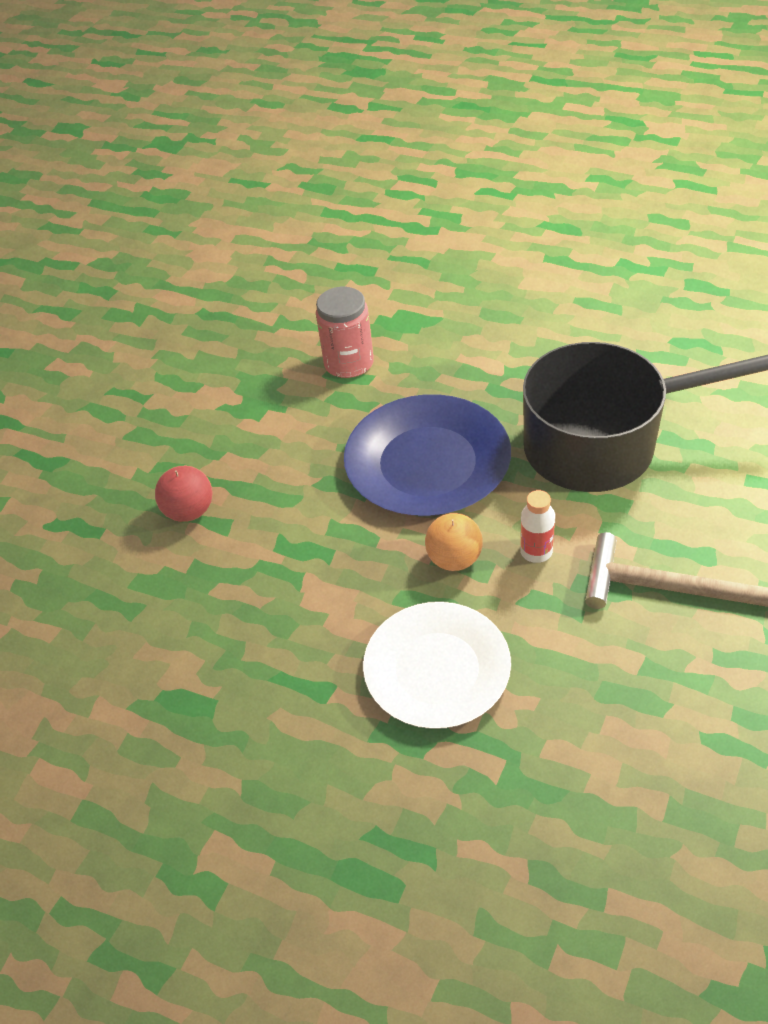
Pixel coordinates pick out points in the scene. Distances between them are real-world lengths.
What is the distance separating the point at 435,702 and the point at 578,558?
11.73 inches

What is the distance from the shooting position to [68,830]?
48.07 inches

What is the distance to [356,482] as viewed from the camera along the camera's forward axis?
151.7 cm

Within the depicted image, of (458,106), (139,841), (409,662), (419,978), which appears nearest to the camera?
(419,978)

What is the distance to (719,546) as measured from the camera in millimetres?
1414

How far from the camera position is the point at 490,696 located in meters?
1.27

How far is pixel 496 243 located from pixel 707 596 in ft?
2.79

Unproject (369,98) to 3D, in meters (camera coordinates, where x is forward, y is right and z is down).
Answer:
(2.298, -0.032, -0.919)

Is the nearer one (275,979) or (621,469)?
(275,979)

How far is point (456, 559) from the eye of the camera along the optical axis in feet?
4.52

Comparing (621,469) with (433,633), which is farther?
(621,469)

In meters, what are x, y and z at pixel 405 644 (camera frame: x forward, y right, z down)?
(1.346, 0.028, 0.173)

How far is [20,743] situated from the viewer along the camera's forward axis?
4.275 feet

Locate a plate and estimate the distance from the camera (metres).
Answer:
(427, 454), 1.567 metres

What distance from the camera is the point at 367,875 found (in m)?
1.16

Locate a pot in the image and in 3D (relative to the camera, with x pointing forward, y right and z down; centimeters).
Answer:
[602,407], at (160.1, 33.8, -16.2)

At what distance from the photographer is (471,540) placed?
137.8 cm

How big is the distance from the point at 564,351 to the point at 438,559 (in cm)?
39.1

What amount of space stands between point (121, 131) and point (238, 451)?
3.528ft
